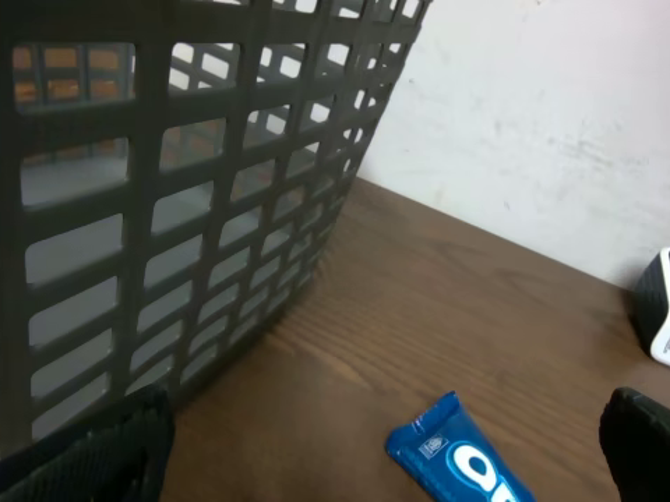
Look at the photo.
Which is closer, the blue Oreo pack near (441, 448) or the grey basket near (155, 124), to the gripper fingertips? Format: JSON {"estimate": "grey basket"}
